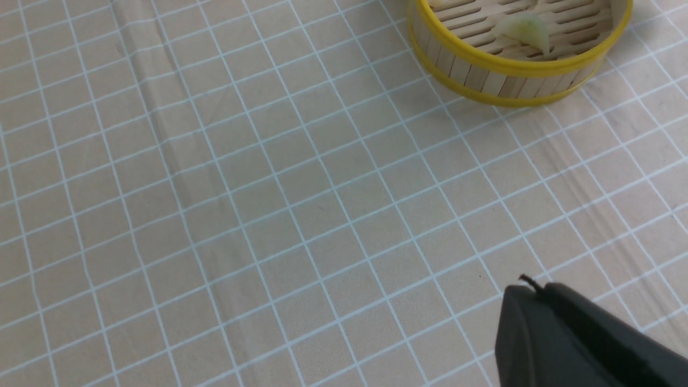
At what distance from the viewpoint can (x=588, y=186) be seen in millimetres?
491

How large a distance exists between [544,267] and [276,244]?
255 mm

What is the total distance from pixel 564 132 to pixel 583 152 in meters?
0.03

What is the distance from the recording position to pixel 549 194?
19.23 inches

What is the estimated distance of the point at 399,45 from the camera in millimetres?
557

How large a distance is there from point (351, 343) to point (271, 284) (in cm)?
9.1

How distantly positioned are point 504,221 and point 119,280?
1.218ft

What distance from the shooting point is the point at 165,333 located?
17.12 inches

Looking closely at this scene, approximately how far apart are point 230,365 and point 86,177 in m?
0.24

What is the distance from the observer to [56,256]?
46.1cm

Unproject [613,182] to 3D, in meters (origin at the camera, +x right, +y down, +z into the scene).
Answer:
(0.269, -0.017, 0.493)

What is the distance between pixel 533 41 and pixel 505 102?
67 millimetres

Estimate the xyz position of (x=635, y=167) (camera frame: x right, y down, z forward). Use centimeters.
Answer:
(29.4, -3.3, 50.0)

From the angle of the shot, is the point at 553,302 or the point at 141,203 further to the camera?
the point at 141,203

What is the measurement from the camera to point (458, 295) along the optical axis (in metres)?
0.45

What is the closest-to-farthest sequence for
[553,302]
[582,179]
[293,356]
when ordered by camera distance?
[553,302]
[293,356]
[582,179]

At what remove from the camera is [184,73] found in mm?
542

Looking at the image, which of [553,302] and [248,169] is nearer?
[553,302]

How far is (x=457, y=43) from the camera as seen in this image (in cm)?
47.4

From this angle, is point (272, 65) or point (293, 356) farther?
point (272, 65)

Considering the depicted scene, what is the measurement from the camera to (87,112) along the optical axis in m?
0.52

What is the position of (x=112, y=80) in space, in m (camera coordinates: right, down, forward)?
(-0.259, -0.132, 0.538)

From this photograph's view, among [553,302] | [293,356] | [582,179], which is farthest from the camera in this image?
[582,179]
